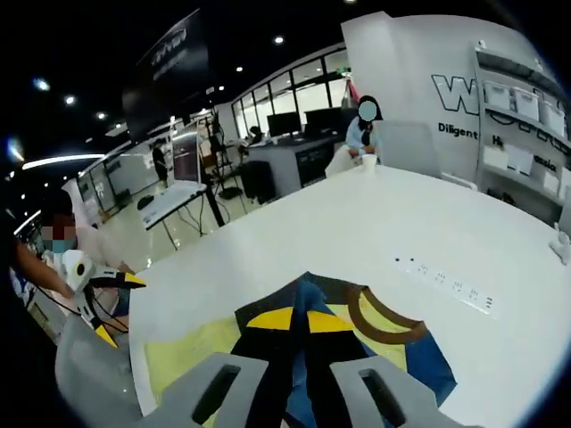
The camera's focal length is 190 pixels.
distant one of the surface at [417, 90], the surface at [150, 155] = The surface at [150, 155]
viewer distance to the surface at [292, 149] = 6.5 ft
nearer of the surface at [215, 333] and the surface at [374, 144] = The surface at [215, 333]
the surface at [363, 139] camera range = 5.5 ft
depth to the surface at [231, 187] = 10.7 ft
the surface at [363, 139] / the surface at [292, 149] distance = 2.6 ft
